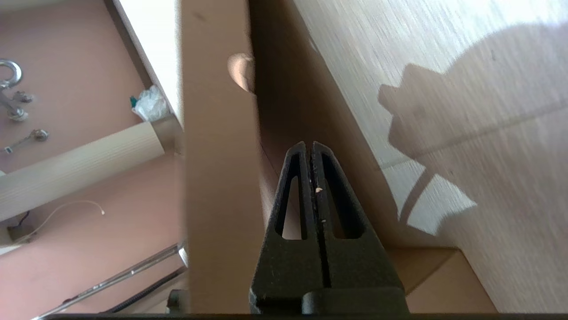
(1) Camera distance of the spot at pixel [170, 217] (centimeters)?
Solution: 143.2
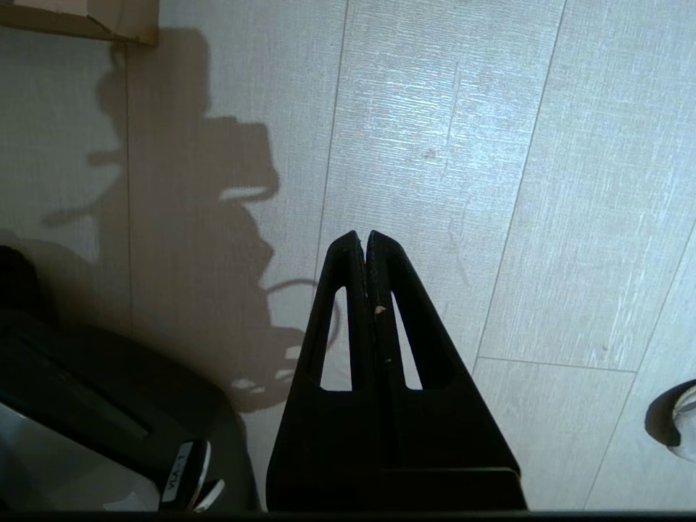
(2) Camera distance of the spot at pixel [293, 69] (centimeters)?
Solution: 43.4
